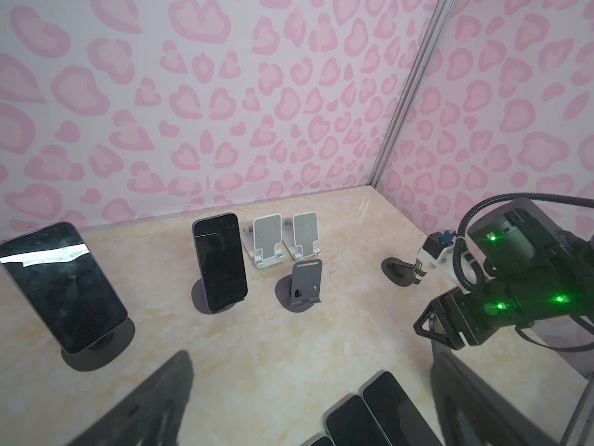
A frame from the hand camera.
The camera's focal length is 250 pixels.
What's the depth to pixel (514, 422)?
Pixel (514, 422) sits about 5.8 centimetres away.

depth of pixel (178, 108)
Looks like 51.6 centimetres.

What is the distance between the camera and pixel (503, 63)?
Its depth is about 56.8 centimetres.

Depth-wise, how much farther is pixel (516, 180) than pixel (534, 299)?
About 32.5 centimetres.

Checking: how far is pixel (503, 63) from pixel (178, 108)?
I get 74.6 centimetres.

